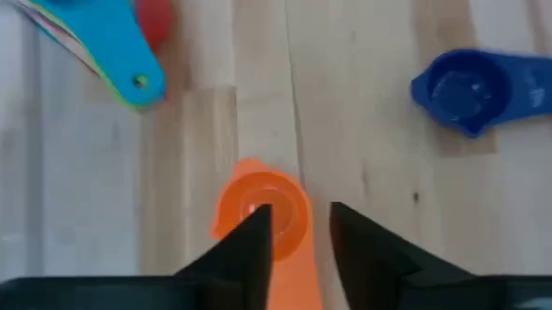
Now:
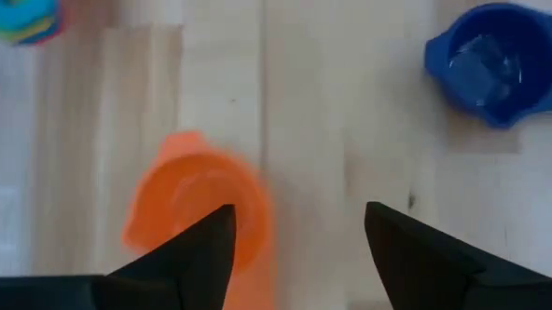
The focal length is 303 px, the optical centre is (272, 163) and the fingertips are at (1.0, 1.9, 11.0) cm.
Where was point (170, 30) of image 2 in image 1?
[228, 90]
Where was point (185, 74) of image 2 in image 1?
[240, 119]
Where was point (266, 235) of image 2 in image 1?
[308, 226]
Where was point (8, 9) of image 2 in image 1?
[139, 90]
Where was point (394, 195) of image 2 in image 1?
[402, 193]
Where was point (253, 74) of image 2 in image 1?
[289, 113]
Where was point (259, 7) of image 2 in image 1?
[289, 67]
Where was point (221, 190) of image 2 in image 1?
[274, 197]
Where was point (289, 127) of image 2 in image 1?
[319, 149]
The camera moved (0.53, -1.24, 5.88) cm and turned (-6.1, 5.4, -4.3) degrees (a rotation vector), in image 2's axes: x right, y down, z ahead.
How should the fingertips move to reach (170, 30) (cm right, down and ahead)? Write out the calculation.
Same point in image 1: (228, 90)
Lens distortion: small
Without the rotation = (228, 90) rotated by (6.1, -5.4, 4.3) degrees = (204, 49)
Parallax in x = 204 - 170 = 34 px
Pixels from centre = 204 - 272 = -68 px
Depth = (focal length * move right - pixels from centre * move ahead) / parallax = (303 * 0.53 - (-68) * 5.88) / 34 = (160.59 - (-399.84)) / 34 = 560.43 / 34 = 16.5 cm
Right of the camera ≈ -5.6 cm
Down from the camera ≈ -7.4 cm
Offset = (right, down, depth) - fingertips = (-5.6, -7.4, 16.5) - (1.0, 1.9, 11.0) = (-6.6, -9.3, 5.5) cm
Would the fingertips close on that exact spot? no
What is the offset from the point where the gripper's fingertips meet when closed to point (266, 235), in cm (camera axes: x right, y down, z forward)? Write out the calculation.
Same point in image 1: (308, 226)
Lens distortion: small
Without the rotation = (308, 226) rotated by (6.1, -5.4, 4.3) degrees = (275, 194)
Parallax in y = 194 - 235 = -41 px
Pixels from centre = 194 - 163 = 31 px
Depth = (focal length * move down - pixels from centre * move ahead) / parallax = (303 * (-1.24) - 31 * 5.88) / (-41) = (-375.72 - 182.28) / (-41) = -558 / (-41) = 13.6 cm
Right of the camera = (x - centre x) * depth / focal length = (266 - 272) * 13.6 / 303 = -0.3 cm
Down from the camera = (y - centre y) * depth / focal length = (235 - 163) * 13.6 / 303 = 3.2 cm
Offset = (right, down, depth) - fingertips = (-0.3, 3.2, 13.6) - (1.0, 1.9, 11.0) = (-1.3, 1.3, 2.6) cm
Would the fingertips close on that exact spot? no
